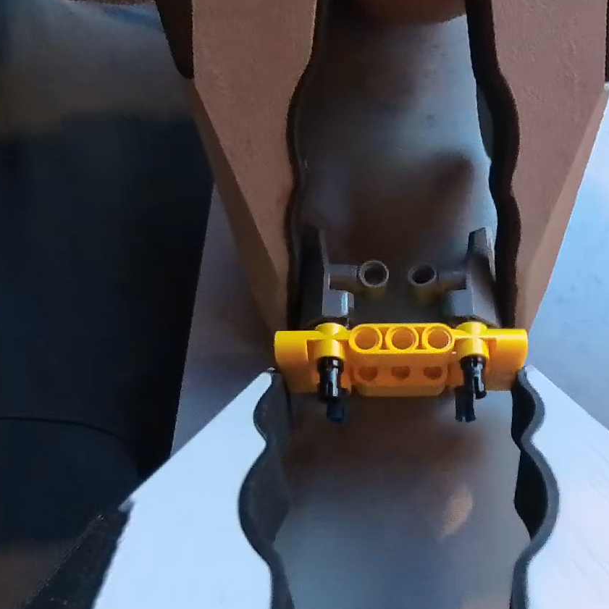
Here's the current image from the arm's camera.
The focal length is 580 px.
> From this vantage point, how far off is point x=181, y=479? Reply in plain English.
The camera sees point x=181, y=479 at a depth of 9.8 cm.
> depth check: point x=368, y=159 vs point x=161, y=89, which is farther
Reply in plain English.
Of point x=368, y=159 and point x=161, y=89, the more remote from the camera is point x=161, y=89.
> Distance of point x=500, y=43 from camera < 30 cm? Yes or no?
Yes
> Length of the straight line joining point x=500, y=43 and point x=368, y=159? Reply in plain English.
The real-world distance between point x=500, y=43 and point x=368, y=159 is approximately 6.8 cm.
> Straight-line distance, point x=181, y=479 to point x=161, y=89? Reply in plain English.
The distance separating point x=181, y=479 and point x=161, y=89 is roughly 28.0 cm.
